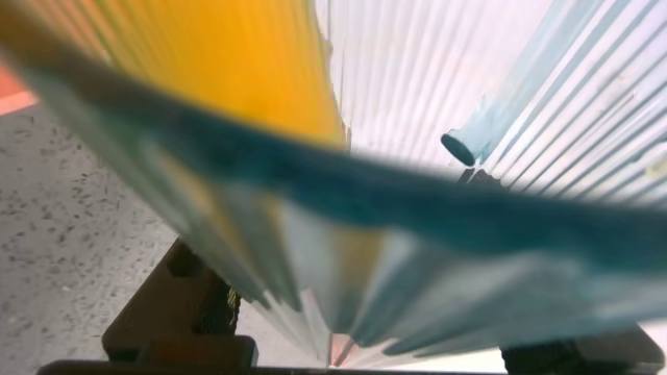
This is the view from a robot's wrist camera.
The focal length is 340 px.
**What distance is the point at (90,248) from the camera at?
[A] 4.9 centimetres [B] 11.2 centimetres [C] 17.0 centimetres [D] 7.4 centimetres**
[C]

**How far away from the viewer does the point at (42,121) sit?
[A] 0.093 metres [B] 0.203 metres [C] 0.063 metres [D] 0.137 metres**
[D]

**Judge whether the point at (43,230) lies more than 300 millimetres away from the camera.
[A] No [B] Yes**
[A]

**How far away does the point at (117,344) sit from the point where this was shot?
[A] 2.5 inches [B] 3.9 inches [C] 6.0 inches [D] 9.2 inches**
[A]

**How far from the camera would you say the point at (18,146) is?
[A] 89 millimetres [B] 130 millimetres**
[B]

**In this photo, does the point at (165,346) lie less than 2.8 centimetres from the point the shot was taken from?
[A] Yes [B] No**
[B]

